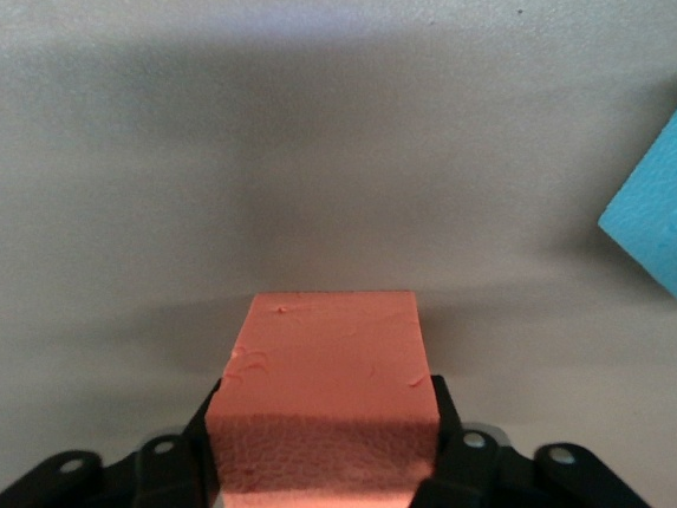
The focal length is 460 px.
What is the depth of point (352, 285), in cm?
16.7
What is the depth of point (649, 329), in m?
0.170
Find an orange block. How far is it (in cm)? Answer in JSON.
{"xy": [324, 419], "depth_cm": 11.3}
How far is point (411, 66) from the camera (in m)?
0.136
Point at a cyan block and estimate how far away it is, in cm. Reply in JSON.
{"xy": [672, 215], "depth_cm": 12.4}
